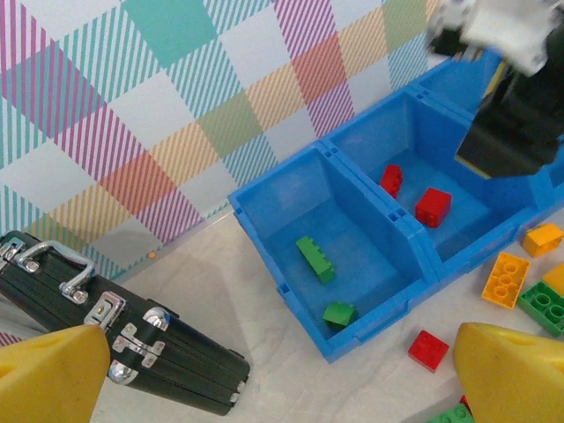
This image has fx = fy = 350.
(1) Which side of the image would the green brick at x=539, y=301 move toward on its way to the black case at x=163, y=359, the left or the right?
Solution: Left
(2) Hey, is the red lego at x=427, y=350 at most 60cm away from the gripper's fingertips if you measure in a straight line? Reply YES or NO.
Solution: YES
